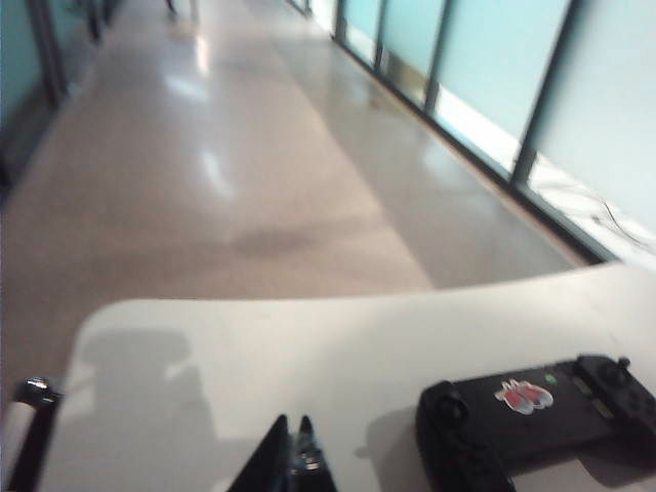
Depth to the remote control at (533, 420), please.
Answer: 39.9 cm
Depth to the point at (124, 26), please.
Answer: 475.6 cm
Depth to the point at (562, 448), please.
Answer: 38.7 cm
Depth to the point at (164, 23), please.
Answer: 502.8 cm
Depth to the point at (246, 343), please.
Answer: 47.5 cm
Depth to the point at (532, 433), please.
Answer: 39.0 cm
